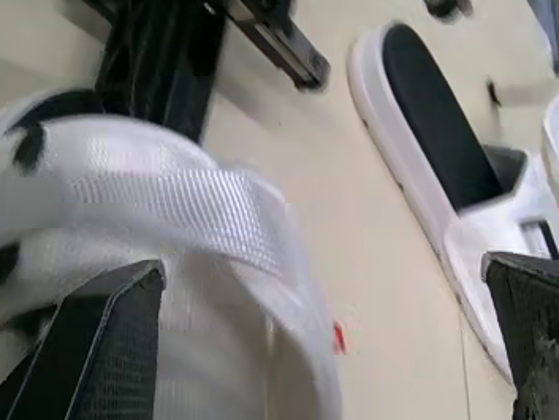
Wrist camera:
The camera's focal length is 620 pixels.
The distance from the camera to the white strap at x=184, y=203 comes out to 10.6 cm.
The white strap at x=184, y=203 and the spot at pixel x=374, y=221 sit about 22.1 cm from each other.
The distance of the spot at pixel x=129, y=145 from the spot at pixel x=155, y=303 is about 3.2 cm.
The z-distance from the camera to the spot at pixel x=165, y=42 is 17.5 cm.
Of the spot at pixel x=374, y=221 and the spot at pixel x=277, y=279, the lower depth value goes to the spot at pixel x=277, y=279.
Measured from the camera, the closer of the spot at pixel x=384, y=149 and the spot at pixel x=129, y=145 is the spot at pixel x=129, y=145.
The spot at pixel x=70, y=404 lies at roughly 6.1 cm from the camera.
